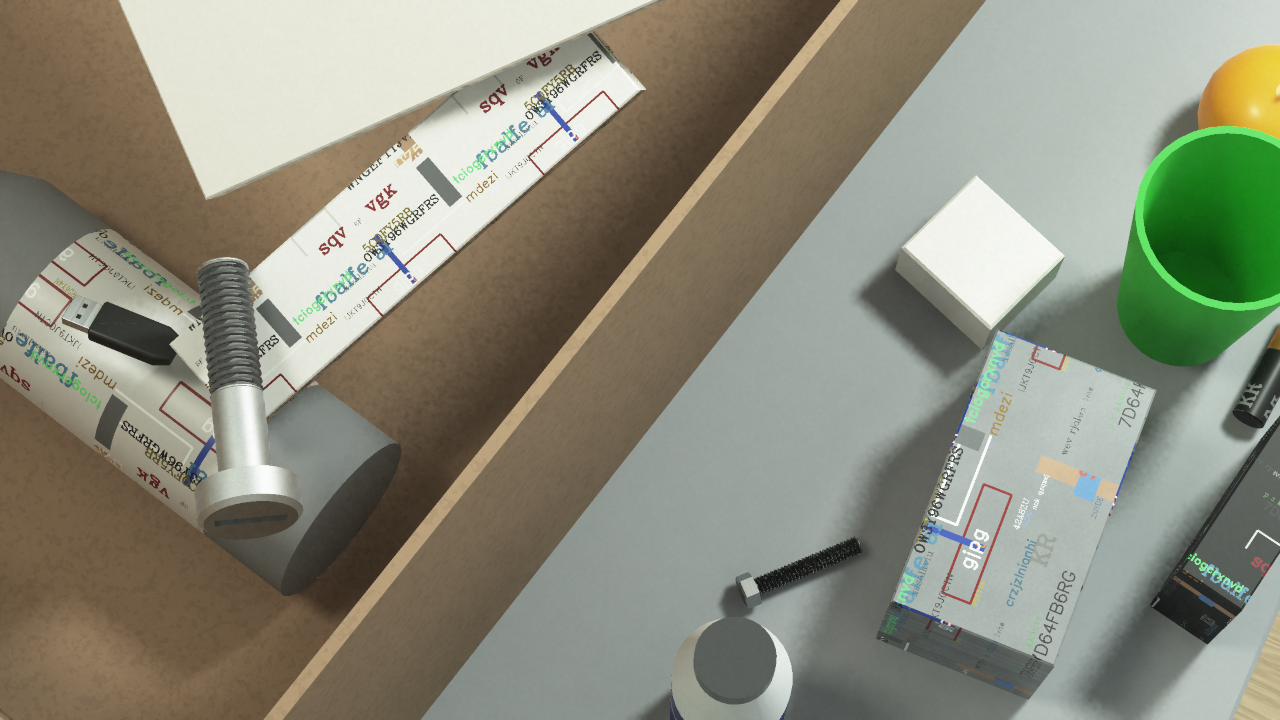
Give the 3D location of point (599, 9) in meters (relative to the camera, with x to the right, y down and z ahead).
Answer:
(-0.015, -0.127, 1.004)

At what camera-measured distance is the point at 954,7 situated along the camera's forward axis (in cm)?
116.4

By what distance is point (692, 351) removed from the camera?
114.0 cm

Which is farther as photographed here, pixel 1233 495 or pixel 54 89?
pixel 54 89

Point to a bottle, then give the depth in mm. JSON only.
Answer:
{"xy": [730, 673], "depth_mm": 1002}

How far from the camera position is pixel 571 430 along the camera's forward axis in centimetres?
102.4

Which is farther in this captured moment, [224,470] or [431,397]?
[431,397]

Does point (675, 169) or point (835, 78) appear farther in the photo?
point (675, 169)

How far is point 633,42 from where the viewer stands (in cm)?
121.4

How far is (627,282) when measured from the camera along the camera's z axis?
0.954 m

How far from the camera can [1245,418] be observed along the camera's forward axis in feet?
3.805

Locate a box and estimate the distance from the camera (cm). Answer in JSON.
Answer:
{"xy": [420, 210], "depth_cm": 103.8}

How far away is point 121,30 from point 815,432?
1.154 ft

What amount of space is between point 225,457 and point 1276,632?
1.209 meters

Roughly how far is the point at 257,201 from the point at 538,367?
143mm

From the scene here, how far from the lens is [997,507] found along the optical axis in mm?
1079

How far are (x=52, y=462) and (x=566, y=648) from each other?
229 millimetres

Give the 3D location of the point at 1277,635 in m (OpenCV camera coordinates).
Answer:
(0.466, 0.201, 2.026)

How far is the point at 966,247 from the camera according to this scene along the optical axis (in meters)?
1.156
